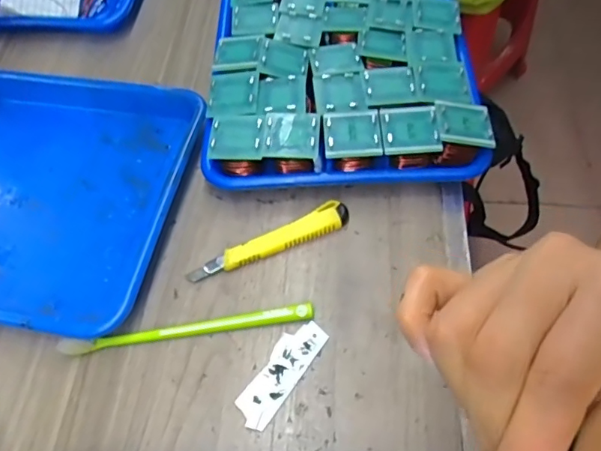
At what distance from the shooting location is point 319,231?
429 millimetres

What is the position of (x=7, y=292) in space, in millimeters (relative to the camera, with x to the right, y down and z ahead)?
(-242, 55, 425)

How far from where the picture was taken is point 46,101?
529mm

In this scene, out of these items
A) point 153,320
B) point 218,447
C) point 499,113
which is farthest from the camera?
point 499,113

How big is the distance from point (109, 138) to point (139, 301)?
0.598ft

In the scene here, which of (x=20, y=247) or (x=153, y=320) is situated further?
(x=20, y=247)

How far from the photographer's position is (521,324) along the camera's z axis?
0.515 ft

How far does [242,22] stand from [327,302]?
0.300m

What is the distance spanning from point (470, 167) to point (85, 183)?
0.346 metres

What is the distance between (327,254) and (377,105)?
5.34 inches

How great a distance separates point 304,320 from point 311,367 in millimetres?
34

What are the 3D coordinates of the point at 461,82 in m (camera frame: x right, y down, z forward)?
(0.142, -0.127, 0.449)

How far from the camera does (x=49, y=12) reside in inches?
22.89

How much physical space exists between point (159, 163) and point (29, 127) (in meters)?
0.155

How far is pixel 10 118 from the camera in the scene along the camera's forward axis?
528 millimetres

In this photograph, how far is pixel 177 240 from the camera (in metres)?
0.444

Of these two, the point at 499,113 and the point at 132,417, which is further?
the point at 499,113

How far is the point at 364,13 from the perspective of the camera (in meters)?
0.513

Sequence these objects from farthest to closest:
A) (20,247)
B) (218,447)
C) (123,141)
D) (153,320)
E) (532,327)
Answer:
(123,141)
(20,247)
(153,320)
(218,447)
(532,327)

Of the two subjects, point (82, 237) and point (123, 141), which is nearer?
point (82, 237)

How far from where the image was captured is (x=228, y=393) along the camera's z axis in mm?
373

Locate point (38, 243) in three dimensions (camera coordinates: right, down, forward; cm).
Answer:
(-23.1, 1.5, 45.3)

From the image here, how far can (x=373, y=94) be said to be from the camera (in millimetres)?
444
